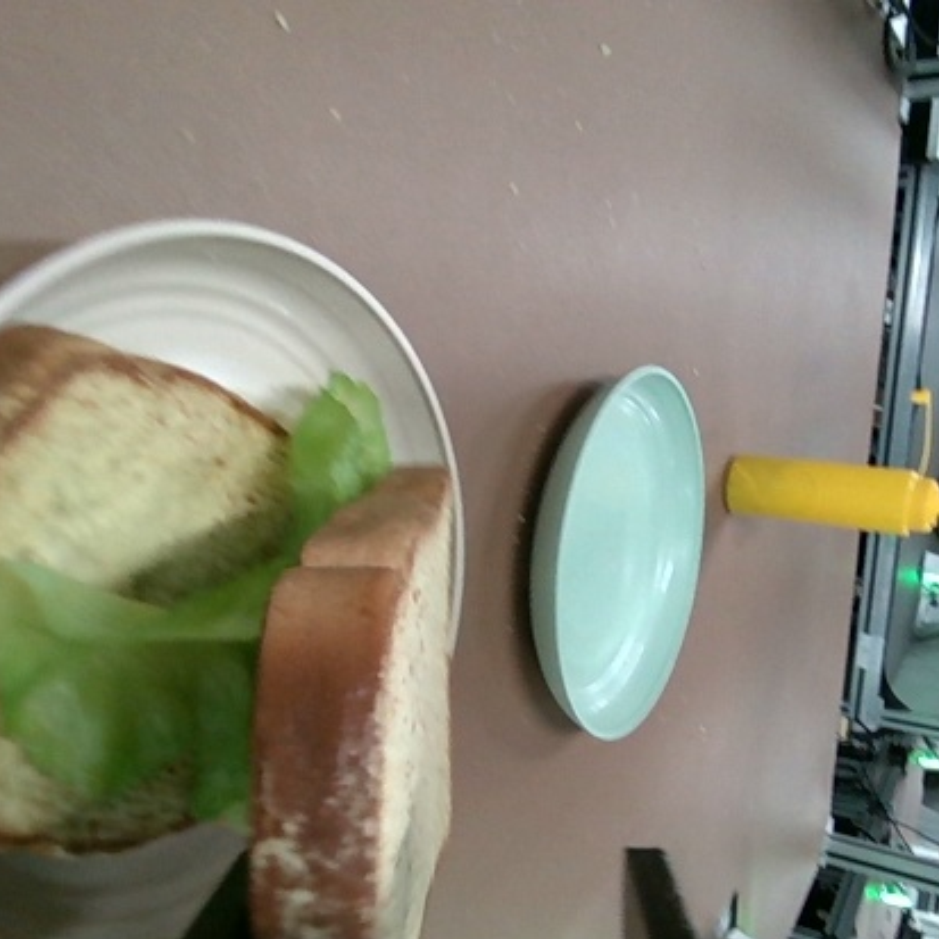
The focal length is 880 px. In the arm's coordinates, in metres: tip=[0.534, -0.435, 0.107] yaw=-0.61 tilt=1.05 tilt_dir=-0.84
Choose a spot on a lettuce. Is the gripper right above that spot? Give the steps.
Lettuce: pixel (117, 674)
Spot straight below the gripper: (156, 775)
Gap right in the picture ~ -0.009 m
Gap up in the picture ~ 0.030 m
Picture right, in the arm's axes = (cos(yaw), sin(yaw)) = (cos(-0.61), sin(-0.61)) = (0.820, -0.573)
Picture up, in the arm's axes = (-sin(yaw), cos(yaw)) = (0.573, 0.820)
Move = gap right * picture right + gap up * picture up = -0.009 * (0.820, -0.573) + 0.030 * (0.573, 0.820) = (0.010, 0.030) m
Target = tip + move = (0.534, -0.435) + (0.010, 0.030) = (0.544, -0.405) m
Length of the move = sqrt(0.010**2 + 0.030**2) = 0.032 m
Lined up (within 0.02 m)? 0.032 >= 0.02, so no
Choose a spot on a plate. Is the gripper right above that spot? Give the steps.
Plate: pixel (208, 285)
Spot straight below the gripper: (156, 775)
Gap right in the picture ~ 0.046 m
Gap up in the picture ~ 0.110 m
Picture right, in the arm's axes = (cos(yaw), sin(yaw)) = (cos(-0.61), sin(-0.61)) = (0.820, -0.573)
Picture up, in the arm's axes = (-sin(yaw), cos(yaw)) = (0.573, 0.820)
Move = gap right * picture right + gap up * picture up = 0.046 * (0.820, -0.573) + 0.110 * (0.573, 0.820) = (0.101, 0.064) m
Target = tip + move = (0.534, -0.435) + (0.101, 0.064) = (0.635, -0.371) m
Length of the move = sqrt(0.101**2 + 0.064**2) = 0.120 m
Lined up (within 0.02 m)? 0.120 >= 0.02, so no
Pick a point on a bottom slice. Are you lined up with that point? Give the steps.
Bottom slice: pixel (48, 489)
Spot straight below the gripper: (156, 775)
Gap right in the picture ~ -0.019 m
Gap up in the picture ~ 0.073 m
Picture right, in the arm's axes = (cos(yaw), sin(yaw)) = (cos(-0.61), sin(-0.61)) = (0.820, -0.573)
Picture up, in the arm's axes = (-sin(yaw), cos(yaw)) = (0.573, 0.820)
Move = gap right * picture right + gap up * picture up = -0.019 * (0.820, -0.573) + 0.073 * (0.573, 0.820) = (0.026, 0.071) m
Target = tip + move = (0.534, -0.435) + (0.026, 0.071) = (0.560, -0.364) m
Length of the move = sqrt(0.026**2 + 0.071**2) = 0.076 m
Lined up (within 0.02 m)? 0.076 >= 0.02, so no
